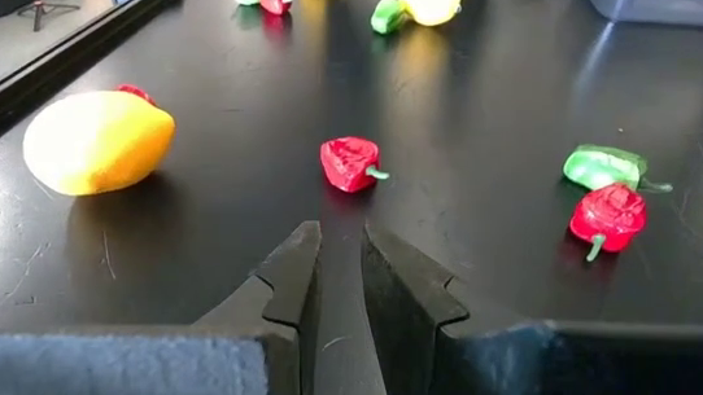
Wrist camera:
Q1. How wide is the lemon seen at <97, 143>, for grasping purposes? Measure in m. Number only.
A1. 0.056

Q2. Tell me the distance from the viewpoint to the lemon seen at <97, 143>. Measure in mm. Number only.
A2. 223

